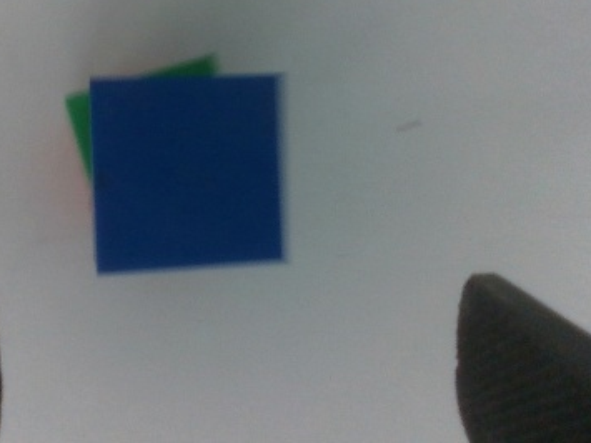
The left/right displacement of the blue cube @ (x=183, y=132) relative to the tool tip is 0.010 meters to the left.
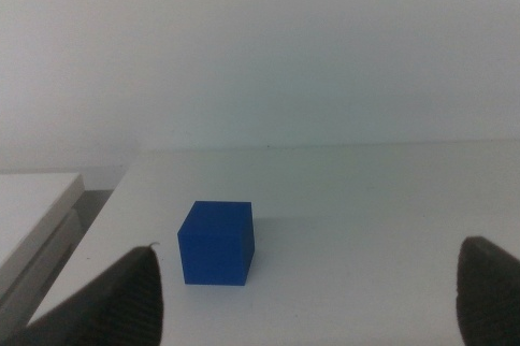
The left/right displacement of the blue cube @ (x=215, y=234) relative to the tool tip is 0.065 meters to the left.
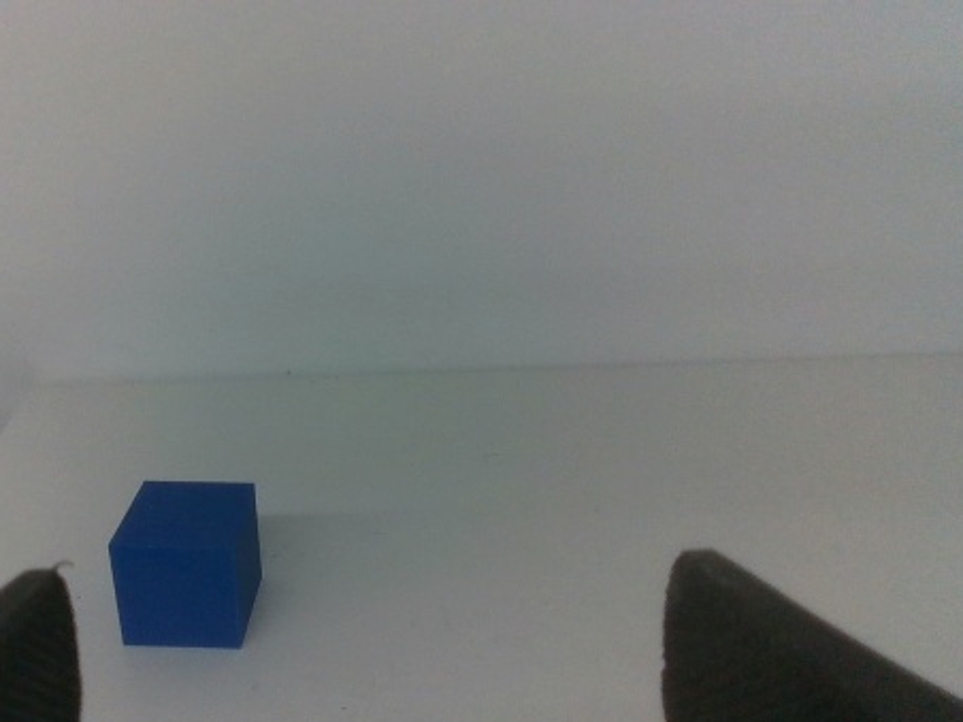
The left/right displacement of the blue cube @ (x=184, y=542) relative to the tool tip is 0.066 meters to the left.
